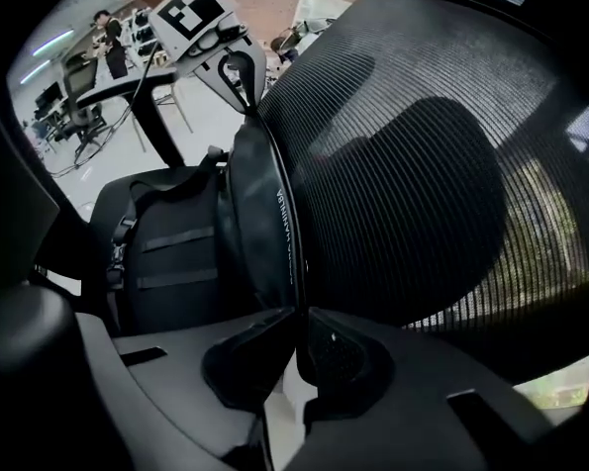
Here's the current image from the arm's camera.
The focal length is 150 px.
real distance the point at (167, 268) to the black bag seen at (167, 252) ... 1.3 in.
